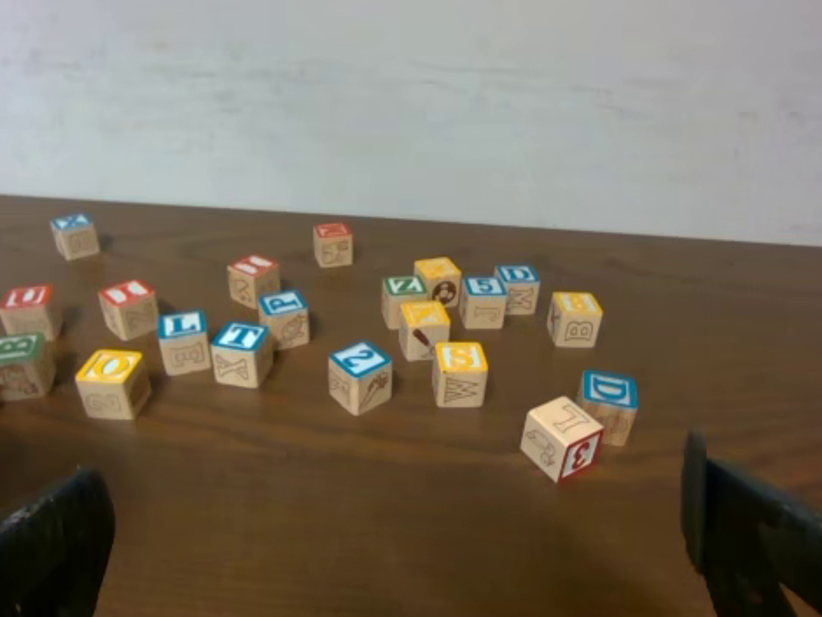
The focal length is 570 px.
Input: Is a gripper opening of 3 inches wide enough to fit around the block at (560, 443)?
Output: yes
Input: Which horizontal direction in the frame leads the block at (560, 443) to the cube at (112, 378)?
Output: left
